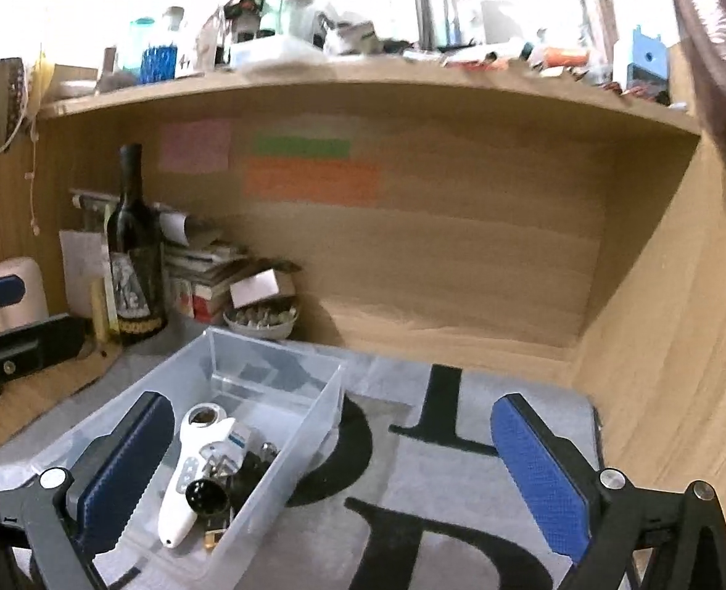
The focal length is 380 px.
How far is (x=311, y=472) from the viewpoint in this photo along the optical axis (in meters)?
0.32

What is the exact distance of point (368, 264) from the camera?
1.769ft

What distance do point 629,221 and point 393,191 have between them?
31.0cm

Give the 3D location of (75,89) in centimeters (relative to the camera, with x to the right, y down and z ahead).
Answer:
(-39.5, -29.2, 36.0)

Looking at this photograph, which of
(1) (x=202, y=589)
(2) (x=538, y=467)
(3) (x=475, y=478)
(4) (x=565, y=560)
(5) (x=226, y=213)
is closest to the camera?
(2) (x=538, y=467)

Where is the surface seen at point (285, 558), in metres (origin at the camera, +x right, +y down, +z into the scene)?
(-0.053, 0.196, 0.229)

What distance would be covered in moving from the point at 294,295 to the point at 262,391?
0.20 m

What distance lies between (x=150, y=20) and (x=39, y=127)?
22.4 cm

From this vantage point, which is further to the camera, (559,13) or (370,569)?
(559,13)

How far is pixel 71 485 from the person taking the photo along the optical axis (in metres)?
0.06

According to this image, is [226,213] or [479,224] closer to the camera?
[479,224]

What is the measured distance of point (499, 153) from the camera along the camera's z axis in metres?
0.45

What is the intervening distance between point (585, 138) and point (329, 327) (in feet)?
1.50

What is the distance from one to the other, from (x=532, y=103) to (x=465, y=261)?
26.2 centimetres

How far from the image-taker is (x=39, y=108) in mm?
325

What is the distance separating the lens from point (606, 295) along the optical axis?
41.4 centimetres

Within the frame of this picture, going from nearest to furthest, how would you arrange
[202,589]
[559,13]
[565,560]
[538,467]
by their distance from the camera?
[538,467], [202,589], [565,560], [559,13]

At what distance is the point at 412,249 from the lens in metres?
0.52

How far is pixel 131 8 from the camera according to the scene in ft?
1.57

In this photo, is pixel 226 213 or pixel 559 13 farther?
pixel 226 213

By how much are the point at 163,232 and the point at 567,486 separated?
51.9cm

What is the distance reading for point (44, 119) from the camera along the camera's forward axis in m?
0.36

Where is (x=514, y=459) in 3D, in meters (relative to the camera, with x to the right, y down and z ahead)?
(0.044, 0.047, 0.096)
